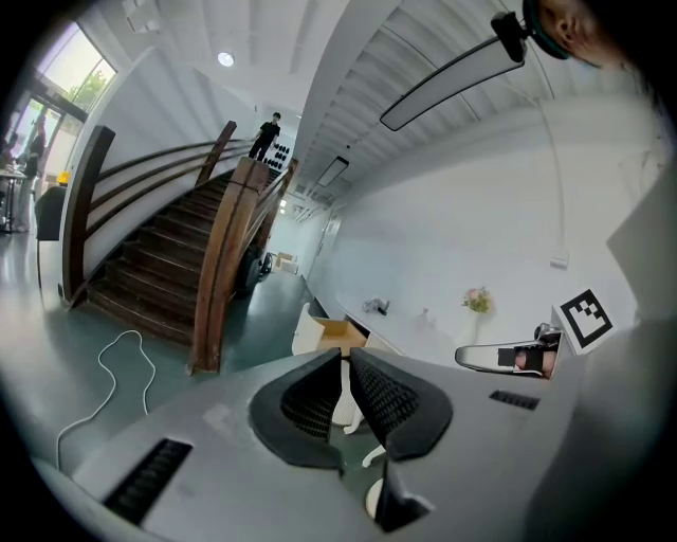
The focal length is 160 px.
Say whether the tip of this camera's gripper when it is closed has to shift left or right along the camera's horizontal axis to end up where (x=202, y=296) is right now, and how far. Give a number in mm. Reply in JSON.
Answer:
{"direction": "left", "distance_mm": 741}

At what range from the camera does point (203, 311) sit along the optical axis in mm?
691

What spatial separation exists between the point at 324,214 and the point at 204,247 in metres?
3.505

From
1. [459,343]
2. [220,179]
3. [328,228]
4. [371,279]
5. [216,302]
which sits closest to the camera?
[459,343]

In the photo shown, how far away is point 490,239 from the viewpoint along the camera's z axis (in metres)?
0.717

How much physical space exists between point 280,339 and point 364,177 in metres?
2.897

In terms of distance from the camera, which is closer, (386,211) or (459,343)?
(459,343)

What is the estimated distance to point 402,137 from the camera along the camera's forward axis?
4.858ft

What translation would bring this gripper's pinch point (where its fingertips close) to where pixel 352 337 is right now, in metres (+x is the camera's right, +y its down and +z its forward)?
(0.050, 0.318, 0.738)

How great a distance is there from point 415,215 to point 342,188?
2445 mm

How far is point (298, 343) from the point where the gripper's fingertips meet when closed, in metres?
0.648

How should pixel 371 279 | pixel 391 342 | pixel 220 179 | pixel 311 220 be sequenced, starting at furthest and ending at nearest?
pixel 311 220
pixel 220 179
pixel 371 279
pixel 391 342

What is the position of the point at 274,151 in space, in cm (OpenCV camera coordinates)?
(-264.1, -462.9, 512.8)

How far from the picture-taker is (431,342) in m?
0.630

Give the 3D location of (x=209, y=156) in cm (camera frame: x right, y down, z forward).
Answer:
(-217.8, -188.6, 184.2)

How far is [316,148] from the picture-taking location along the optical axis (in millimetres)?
2272

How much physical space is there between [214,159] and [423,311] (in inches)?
137.53

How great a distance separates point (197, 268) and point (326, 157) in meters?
2.565

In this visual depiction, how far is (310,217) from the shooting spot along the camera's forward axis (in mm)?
5216

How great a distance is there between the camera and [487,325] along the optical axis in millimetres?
628

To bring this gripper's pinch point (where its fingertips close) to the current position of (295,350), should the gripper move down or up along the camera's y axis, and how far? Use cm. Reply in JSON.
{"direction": "down", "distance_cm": 31.3}

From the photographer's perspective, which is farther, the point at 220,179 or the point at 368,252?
the point at 220,179

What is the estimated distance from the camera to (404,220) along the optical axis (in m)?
1.442

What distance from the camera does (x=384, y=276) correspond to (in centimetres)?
147.6

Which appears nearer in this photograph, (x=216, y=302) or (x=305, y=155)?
(x=216, y=302)

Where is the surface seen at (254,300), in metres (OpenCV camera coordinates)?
(-1.228, 0.417, 2.054)

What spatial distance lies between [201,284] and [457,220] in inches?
63.17
